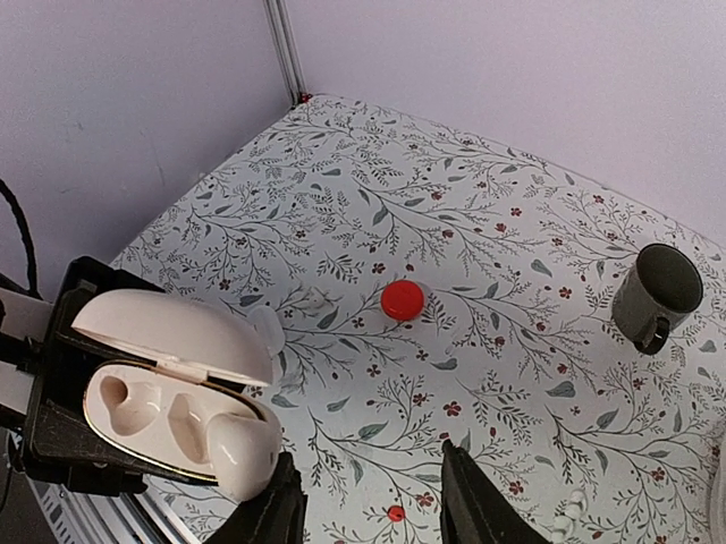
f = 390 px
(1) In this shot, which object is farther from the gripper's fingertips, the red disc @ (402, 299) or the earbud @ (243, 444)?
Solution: the red disc
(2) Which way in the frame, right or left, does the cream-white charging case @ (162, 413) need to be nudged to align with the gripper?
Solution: right
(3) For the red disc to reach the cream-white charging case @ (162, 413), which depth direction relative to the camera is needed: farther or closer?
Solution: closer
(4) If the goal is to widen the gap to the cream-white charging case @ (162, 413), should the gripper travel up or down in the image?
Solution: down
